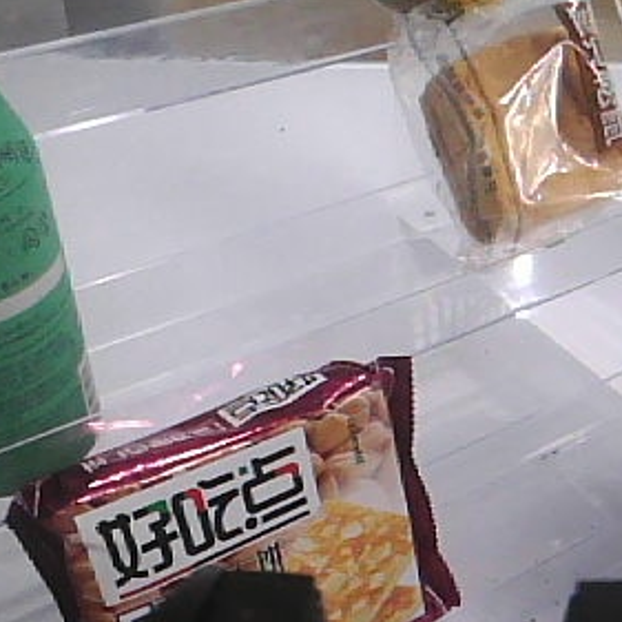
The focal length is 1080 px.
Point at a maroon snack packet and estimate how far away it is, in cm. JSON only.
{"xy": [295, 477], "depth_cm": 37.8}
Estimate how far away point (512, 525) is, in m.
0.51
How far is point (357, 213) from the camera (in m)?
0.71
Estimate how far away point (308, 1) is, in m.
0.42
